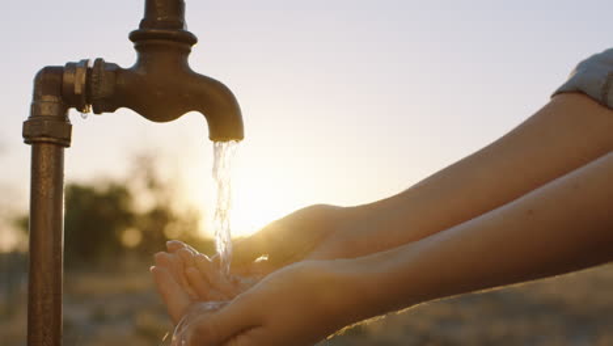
If you measured the pipe joint at (49,110) with a tape, what would you get along its longest side in inches? A rough figure will do. Answer in JSON.
Answer:
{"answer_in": 2}
Distance of the pipe joint at (49,110) from the lens in inches? A rough figure will do. Answer in JSON.
Answer:
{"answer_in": 28}
